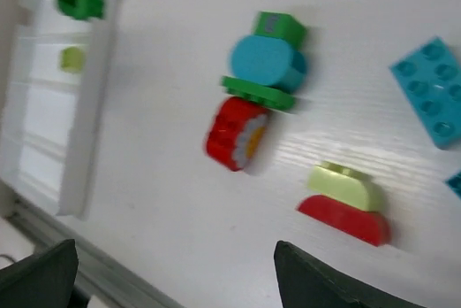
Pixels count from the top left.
Which side of the frame, right or left, would you cut away to lose the teal plastic brick at (428,76) while keeping the red lego at (236,134)?

Right

Compared with the spot now at the image centre, does the teal plastic brick at (428,76) slip out of the picture earlier or later when the camera turns right?

Later

